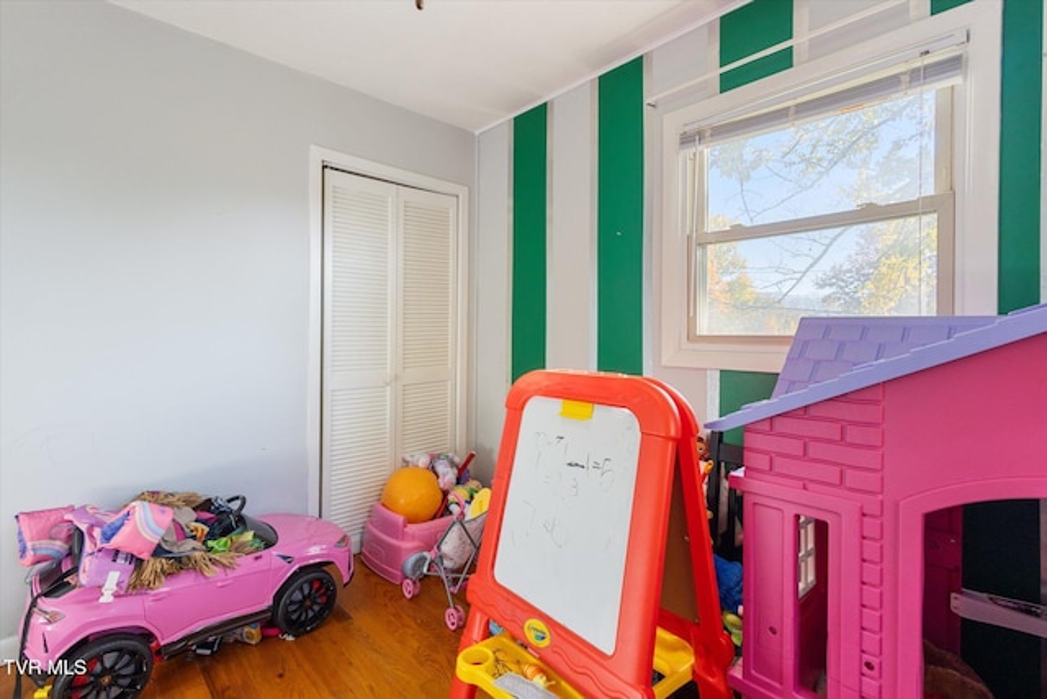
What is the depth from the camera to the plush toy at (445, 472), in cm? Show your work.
Edge pixels: (443, 453), (443, 491)
Real span parallel to the image plane: about 21.4 cm
Span in pixels = 491 - 453 = 38 px
Focal length: about 470 px
Distance from the camera = focal length * real span / span in pixels = 470 * 21.4 / 38 = 264.7 cm
